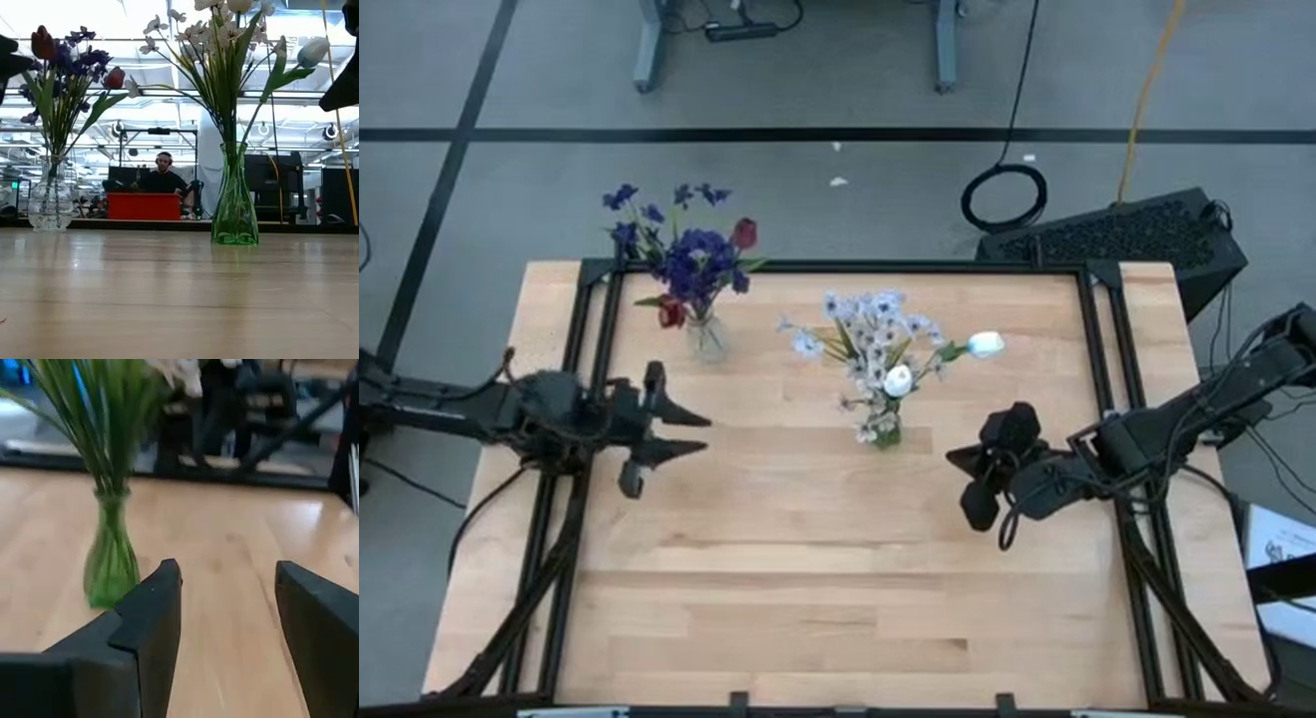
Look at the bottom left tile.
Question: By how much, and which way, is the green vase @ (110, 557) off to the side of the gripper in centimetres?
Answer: left: 10.2 cm

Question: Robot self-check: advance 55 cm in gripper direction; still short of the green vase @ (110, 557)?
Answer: no

